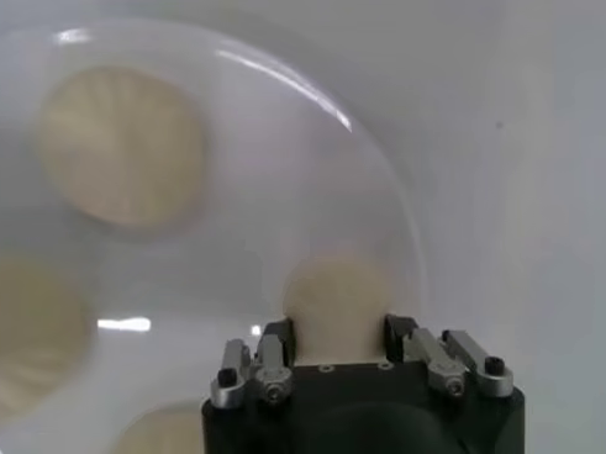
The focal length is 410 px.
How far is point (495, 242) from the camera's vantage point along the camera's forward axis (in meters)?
0.291

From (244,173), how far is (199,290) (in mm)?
72

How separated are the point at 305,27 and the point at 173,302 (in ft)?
0.612

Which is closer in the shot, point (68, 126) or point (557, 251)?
point (68, 126)

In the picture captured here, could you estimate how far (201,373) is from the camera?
0.248 metres

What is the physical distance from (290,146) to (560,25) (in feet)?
0.828

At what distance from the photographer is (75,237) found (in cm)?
23.5

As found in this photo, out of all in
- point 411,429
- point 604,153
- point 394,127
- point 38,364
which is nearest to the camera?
point 411,429

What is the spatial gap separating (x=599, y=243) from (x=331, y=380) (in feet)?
0.935

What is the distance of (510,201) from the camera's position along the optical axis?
296 mm

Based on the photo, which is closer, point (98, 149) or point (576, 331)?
point (98, 149)

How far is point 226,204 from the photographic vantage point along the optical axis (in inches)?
9.35

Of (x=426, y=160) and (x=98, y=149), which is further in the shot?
(x=426, y=160)

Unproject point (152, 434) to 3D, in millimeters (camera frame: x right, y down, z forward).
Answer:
(-81, 113, 220)

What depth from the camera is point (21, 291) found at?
0.209 meters

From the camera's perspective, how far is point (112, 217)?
22.0 centimetres

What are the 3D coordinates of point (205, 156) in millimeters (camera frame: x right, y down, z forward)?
(-54, -39, 230)

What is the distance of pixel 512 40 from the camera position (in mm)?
303

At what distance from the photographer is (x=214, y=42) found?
0.228 m

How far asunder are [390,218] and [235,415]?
163 mm

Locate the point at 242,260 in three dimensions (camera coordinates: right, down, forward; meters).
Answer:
(-0.035, 0.020, 0.240)

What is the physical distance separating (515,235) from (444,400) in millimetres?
196

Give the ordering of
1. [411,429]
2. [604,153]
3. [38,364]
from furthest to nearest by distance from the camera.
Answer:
[604,153]
[38,364]
[411,429]
